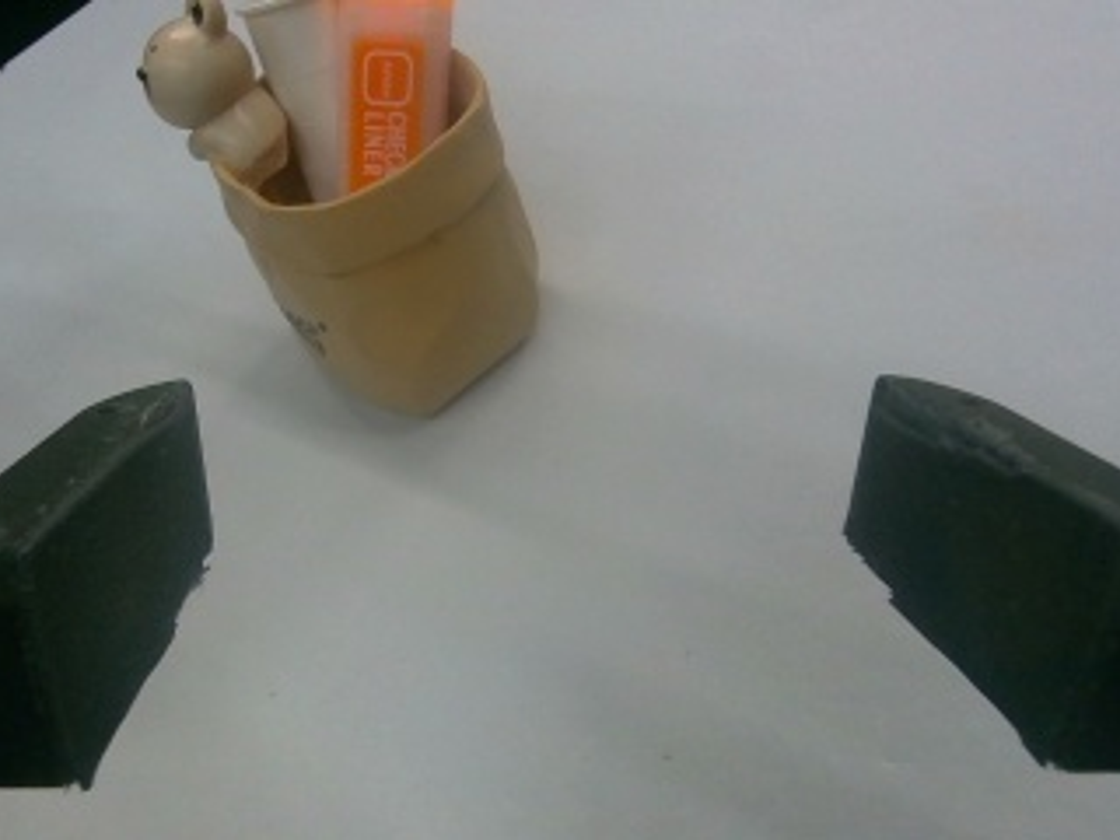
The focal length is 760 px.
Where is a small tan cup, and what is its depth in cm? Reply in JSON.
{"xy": [397, 264], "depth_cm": 17.6}
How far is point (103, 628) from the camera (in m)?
0.073
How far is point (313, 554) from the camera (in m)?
0.201
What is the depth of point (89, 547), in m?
0.071
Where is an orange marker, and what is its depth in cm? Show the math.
Location: (418, 85)
Opposite edges: (348, 96), (446, 96)
Apparent size = 446 - 348 = 98 px
Physical size: about 2.3 cm
Depth = focal length * physical size / apparent size = 760 * 2.3 / 98 = 17.8 cm
